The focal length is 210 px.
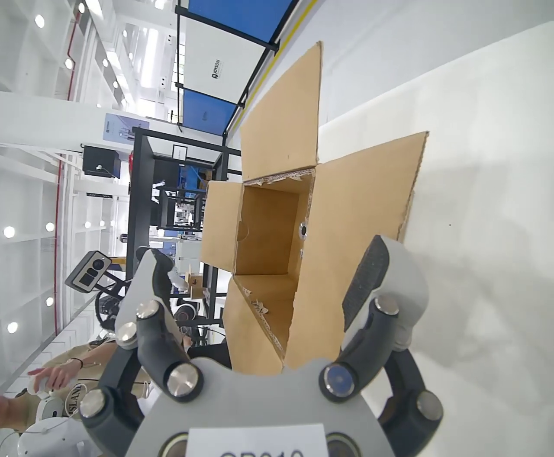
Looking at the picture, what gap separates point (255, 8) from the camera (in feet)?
6.479

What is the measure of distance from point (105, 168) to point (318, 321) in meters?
4.306

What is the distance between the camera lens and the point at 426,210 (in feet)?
0.859

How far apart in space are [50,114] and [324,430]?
14.808 ft

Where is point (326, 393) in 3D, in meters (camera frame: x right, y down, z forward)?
(0.014, 0.043, 0.054)

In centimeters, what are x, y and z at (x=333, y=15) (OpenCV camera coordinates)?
(47.7, -163.1, 148.9)

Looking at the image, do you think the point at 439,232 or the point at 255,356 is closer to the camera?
the point at 439,232

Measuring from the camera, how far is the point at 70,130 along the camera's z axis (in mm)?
2888

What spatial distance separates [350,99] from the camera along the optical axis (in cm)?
130.9

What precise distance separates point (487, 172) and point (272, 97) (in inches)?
10.83

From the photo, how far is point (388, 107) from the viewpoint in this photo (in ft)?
1.057

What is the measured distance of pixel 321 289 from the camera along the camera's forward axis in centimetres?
20.5

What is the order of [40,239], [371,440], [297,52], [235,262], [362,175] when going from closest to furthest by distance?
[371,440], [362,175], [235,262], [297,52], [40,239]

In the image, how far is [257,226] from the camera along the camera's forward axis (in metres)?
0.523

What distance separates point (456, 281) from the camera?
226 mm

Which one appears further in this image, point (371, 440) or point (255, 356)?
point (255, 356)

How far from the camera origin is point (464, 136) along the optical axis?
0.223 meters

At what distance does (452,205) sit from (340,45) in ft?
5.742

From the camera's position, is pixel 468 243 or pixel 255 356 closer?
pixel 468 243

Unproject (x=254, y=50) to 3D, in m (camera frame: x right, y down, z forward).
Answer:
(-0.213, -2.208, 2.511)

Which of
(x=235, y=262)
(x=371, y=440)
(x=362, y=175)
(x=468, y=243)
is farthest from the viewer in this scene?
(x=235, y=262)

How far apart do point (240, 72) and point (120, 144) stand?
84.09 inches

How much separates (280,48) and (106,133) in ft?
9.178
